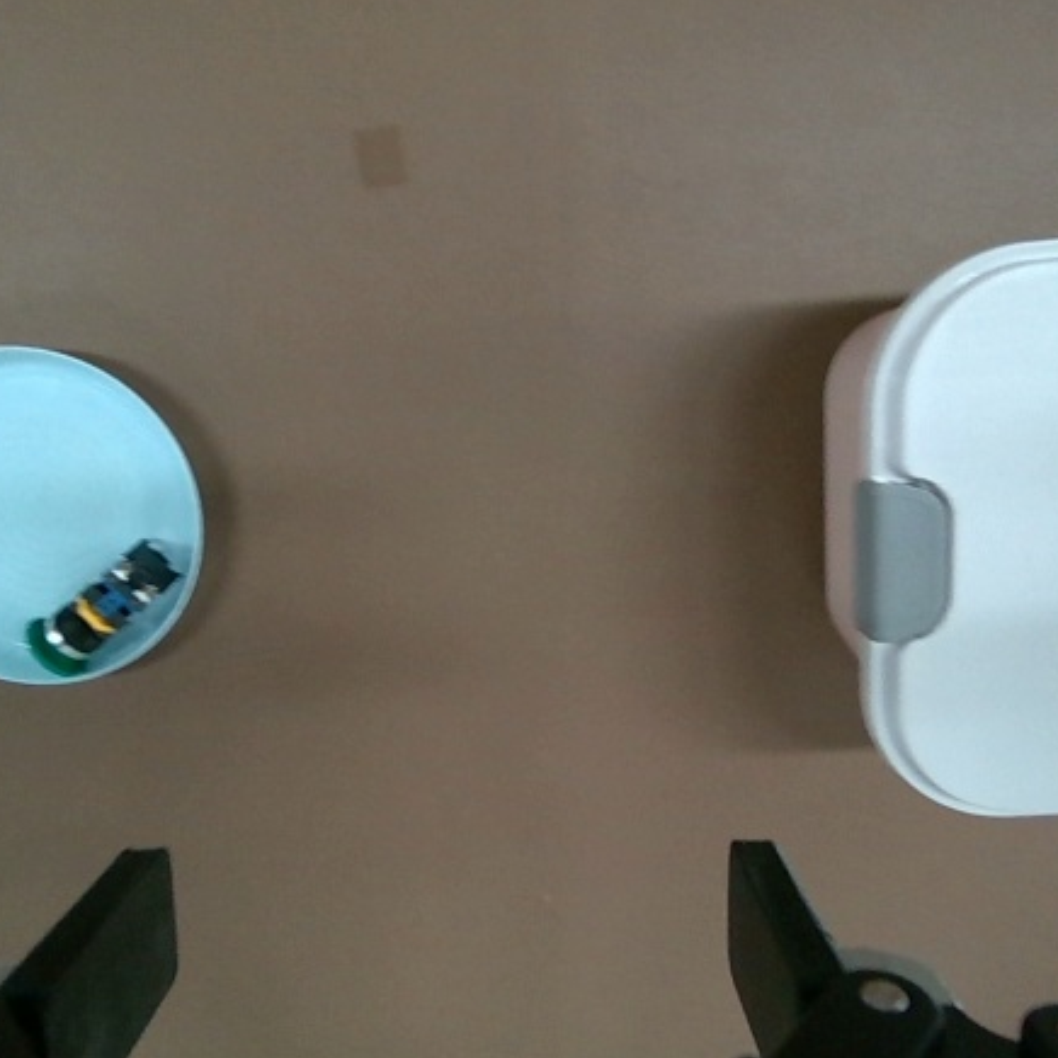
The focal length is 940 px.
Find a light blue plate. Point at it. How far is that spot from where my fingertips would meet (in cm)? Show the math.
Where the fingertips would meet: at (458, 861), depth ≈ 16.4 cm
Light blue plate: at (10, 469), depth ≈ 51.7 cm
Ahead = object depth − fingertip depth = 51.7 − 16.4 = 35.3 cm
Right of the fingertips ≈ -27.0 cm
Down from the fingertips ≈ -8.2 cm
Total distance = √(ahead² + right² + down²) = √(35.3² + (-27.0)² + (-8.2)²) = 45.2 cm
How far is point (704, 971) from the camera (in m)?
0.58
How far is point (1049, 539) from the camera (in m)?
0.36
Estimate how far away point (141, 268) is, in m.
0.50
